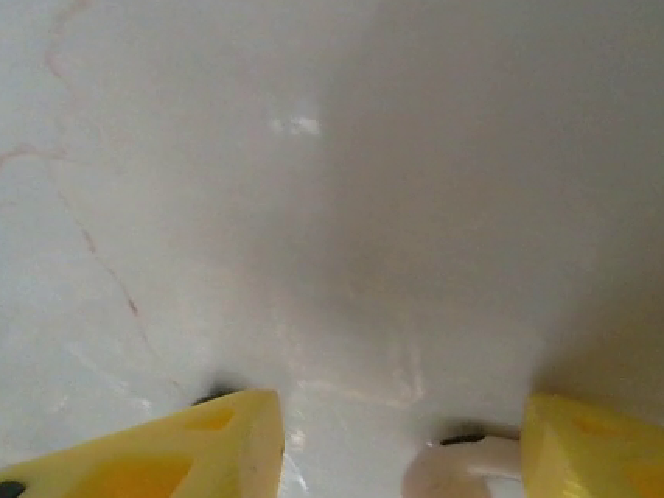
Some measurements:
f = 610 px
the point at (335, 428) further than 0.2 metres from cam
No.
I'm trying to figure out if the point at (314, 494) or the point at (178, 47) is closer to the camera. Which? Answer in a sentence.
It looks like the point at (178, 47) is nearer.
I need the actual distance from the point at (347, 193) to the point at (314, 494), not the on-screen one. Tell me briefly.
Close to 0.091 metres.
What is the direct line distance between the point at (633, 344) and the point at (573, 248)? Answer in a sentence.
That's roughly 0.017 metres.
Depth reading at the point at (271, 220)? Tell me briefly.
Estimated at 0.089 metres.
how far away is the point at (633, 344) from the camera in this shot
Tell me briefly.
Looks like 0.077 metres.
